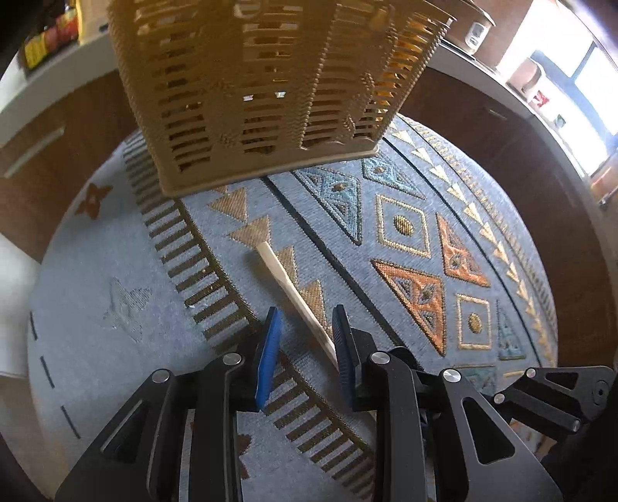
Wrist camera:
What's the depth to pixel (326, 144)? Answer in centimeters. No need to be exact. ~16cm.
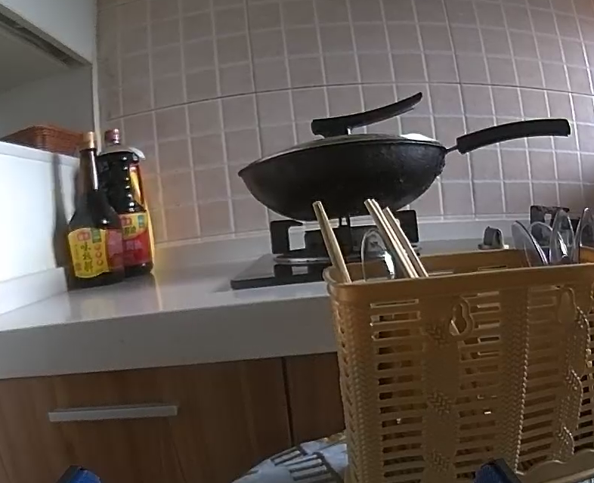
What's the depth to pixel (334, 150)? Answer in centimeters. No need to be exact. ~58cm.
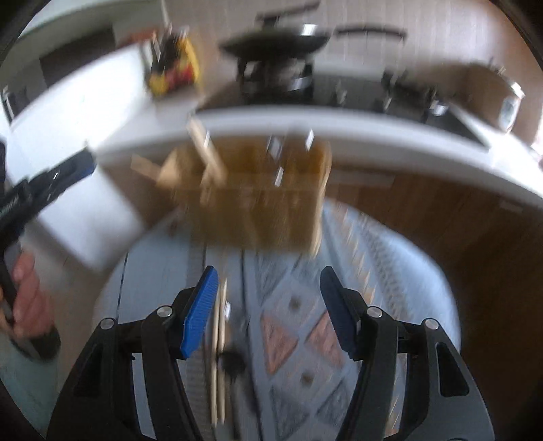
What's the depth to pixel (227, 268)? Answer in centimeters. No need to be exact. ~30cm.
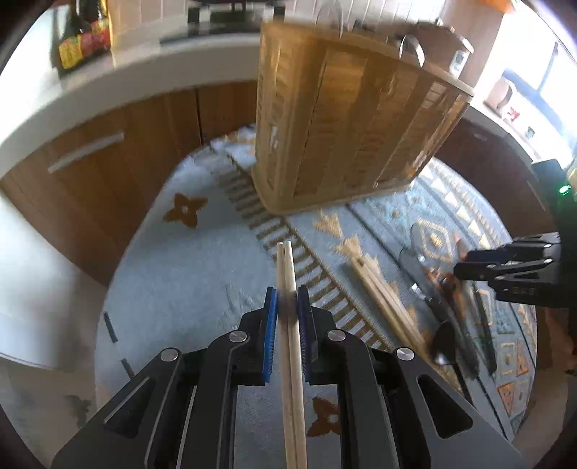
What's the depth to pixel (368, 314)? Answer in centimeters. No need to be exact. ~16cm.
